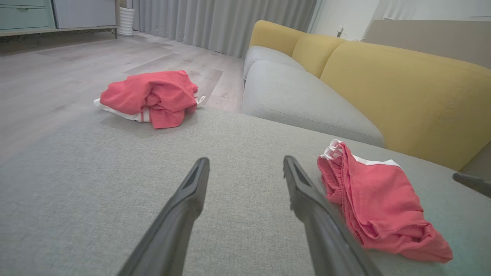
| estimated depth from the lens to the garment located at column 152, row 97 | 307 mm |
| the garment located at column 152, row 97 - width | 79 mm |
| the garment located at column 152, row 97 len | 185 mm |
